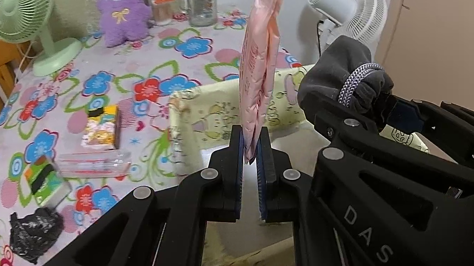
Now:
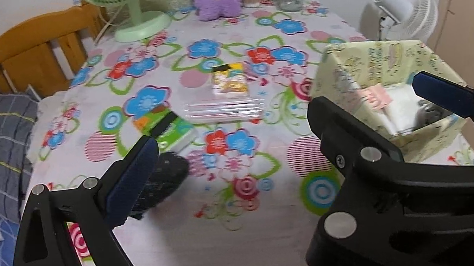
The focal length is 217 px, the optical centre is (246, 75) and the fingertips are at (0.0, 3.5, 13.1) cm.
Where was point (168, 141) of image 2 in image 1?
[42, 197]
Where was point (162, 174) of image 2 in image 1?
[36, 230]
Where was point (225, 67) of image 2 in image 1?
[99, 111]
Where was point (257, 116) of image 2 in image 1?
[121, 172]
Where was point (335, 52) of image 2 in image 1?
[176, 105]
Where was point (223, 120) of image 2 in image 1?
[89, 176]
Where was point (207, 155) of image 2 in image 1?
[76, 212]
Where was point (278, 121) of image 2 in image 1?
[144, 178]
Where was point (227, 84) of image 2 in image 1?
[95, 134]
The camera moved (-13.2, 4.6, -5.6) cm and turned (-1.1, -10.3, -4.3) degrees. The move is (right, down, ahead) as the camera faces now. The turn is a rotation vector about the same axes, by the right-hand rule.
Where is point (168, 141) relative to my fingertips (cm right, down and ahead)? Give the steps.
Same point in image 1: (42, 197)
Lens distortion: too large to triangulate
Depth ≈ 23.8 cm
Right of the camera ≈ -9.4 cm
Down from the camera ≈ 7.9 cm
From the fingertips = (right, down, depth) − fingertips = (-9.4, 7.9, 23.8) − (0.0, 3.5, 13.1) = (-9.4, 4.4, 10.7) cm
Is that point where the fingertips would close? no
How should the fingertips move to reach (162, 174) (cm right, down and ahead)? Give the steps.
Same point in image 1: (36, 230)
Lens distortion: too large to triangulate
Depth ≈ 19.2 cm
Right of the camera ≈ -8.6 cm
Down from the camera ≈ 10.1 cm
From the fingertips = (right, down, depth) − fingertips = (-8.6, 10.1, 19.2) − (0.0, 3.5, 13.1) = (-8.6, 6.6, 6.1) cm
Is that point where the fingertips would close? no
